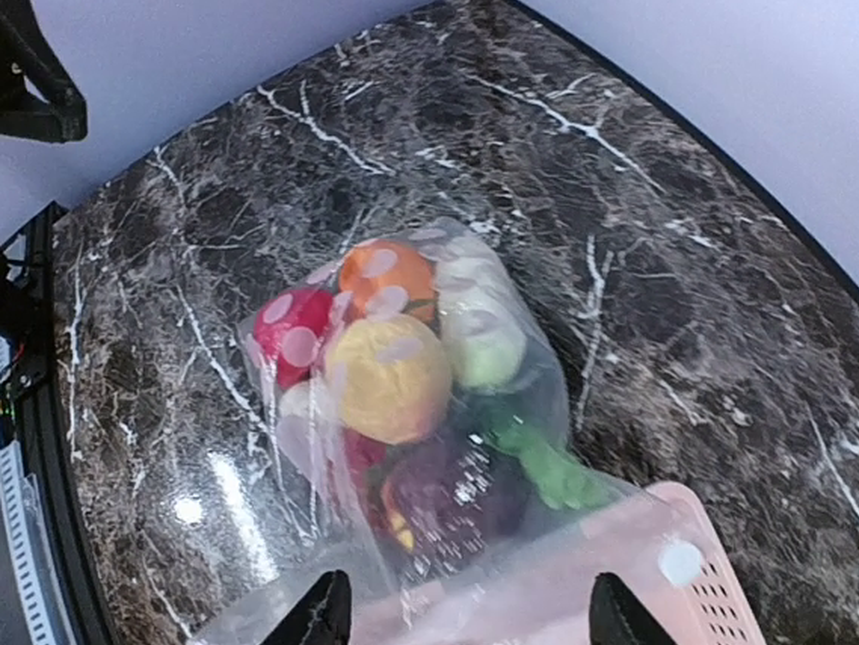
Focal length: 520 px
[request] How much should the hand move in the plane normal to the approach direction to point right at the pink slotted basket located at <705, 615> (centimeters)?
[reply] 15.1 centimeters right; 19.3 centimeters down
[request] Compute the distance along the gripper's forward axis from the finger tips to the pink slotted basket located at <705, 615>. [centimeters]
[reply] 11.0 centimeters
